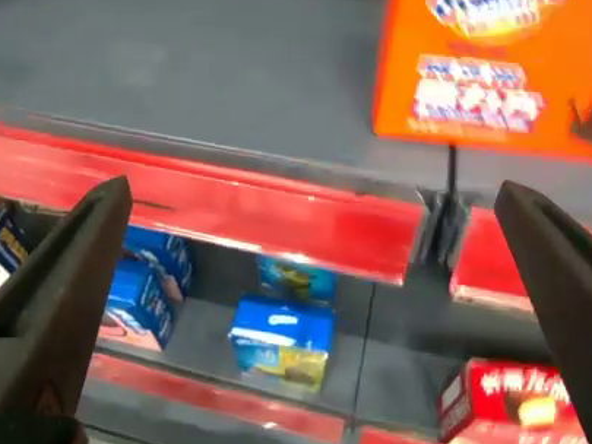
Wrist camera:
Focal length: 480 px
please estimate depth for the surface at (236,105)
Answer: 0.243 meters.
How far does the camera sit from the surface at (228,405)?
Answer: 0.594 meters.
what's the real distance the surface at (170,24) to the surface at (205,152)
Answer: 0.107 meters.
I'd like to know which is nearer the camera: the surface at (205,41) or the surface at (490,66).
Answer: The surface at (490,66).
Could you work out the distance between the surface at (312,59) and the surface at (236,105)?
Answer: 0.054 meters.
camera to the surface at (170,24) distance pls
Answer: 0.283 meters.
Which one is more in the foreground, the surface at (205,152) or the surface at (312,59)?
Answer: The surface at (205,152).
